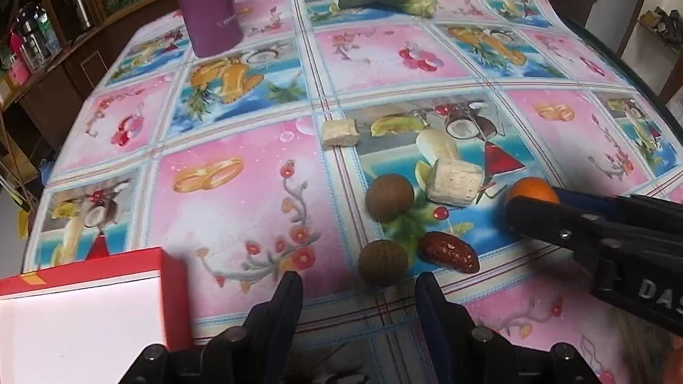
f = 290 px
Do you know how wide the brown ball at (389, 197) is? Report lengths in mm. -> 26 millimeters, roughly.
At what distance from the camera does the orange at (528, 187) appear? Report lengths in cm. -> Roughly 13.6 centimeters from the viewpoint.
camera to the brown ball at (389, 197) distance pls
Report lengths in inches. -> About 5.7 inches from the camera.
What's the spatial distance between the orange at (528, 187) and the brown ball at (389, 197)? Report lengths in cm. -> That's roughly 7.6 centimeters.
